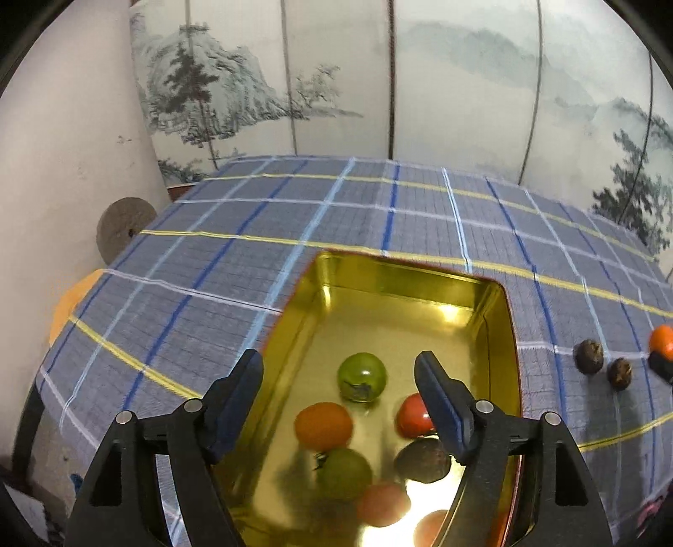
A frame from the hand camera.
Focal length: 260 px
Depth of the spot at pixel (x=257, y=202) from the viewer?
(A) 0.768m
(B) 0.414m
B

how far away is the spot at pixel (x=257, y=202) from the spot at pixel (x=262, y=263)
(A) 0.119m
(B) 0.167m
B

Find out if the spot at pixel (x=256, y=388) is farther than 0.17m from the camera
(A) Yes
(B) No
B

